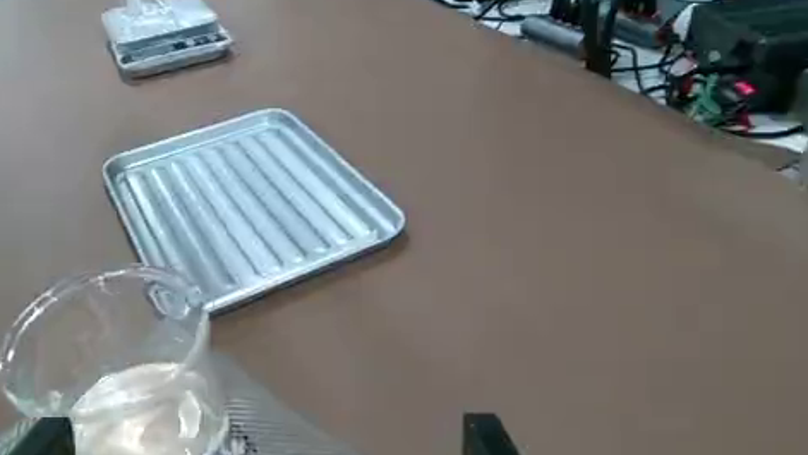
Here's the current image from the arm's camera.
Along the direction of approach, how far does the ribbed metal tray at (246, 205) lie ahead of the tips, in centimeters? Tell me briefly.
Looks like 42.0 cm.
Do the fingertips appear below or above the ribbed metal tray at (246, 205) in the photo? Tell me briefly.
In the photo, the fingertips are below the ribbed metal tray at (246, 205).
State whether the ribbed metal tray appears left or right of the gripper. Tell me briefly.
Left for the ribbed metal tray.
